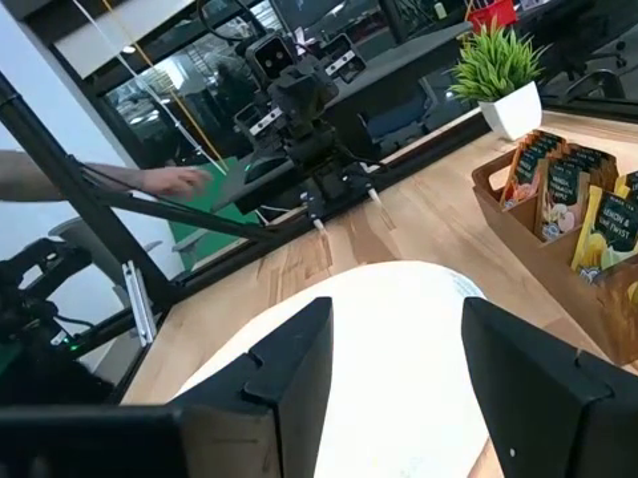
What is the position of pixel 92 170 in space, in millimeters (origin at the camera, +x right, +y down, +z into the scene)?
(-367, -112, 745)

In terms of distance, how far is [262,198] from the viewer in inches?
42.17

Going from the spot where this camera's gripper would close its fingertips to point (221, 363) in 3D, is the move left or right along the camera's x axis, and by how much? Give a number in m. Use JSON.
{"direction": "left", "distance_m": 0.131}

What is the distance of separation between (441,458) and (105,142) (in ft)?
10.77

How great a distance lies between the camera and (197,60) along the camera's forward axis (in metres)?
3.11

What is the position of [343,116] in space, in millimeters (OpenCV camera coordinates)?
(60, -286, 1006)

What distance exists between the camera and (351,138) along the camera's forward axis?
3.390ft

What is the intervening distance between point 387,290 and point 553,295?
173 mm

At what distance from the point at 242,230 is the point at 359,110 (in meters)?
0.44

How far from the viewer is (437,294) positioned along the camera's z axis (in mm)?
396

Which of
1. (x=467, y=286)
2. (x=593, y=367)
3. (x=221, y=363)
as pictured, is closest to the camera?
(x=593, y=367)

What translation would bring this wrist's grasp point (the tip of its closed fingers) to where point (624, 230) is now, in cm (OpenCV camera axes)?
(16.9, -2.4, 14.3)

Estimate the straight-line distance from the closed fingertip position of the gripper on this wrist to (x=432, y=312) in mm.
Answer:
285

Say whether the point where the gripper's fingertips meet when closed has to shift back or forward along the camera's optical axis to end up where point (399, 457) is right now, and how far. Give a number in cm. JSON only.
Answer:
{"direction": "forward", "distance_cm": 16.1}

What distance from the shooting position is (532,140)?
39.0 cm

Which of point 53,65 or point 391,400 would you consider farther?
point 53,65

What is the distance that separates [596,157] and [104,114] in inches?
136.46

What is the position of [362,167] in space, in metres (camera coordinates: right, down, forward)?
(0.080, -0.128, 0.777)

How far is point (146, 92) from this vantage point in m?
3.16

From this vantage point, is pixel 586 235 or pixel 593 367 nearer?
pixel 593 367

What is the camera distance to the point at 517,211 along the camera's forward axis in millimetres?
378

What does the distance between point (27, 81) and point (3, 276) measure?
100.84 inches

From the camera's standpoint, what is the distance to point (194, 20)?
9.816ft

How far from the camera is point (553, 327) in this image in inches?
11.39

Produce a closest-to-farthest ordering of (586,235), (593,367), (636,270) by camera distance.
(593,367) → (636,270) → (586,235)

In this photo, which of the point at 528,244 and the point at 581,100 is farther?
the point at 581,100

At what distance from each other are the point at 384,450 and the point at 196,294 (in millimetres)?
574
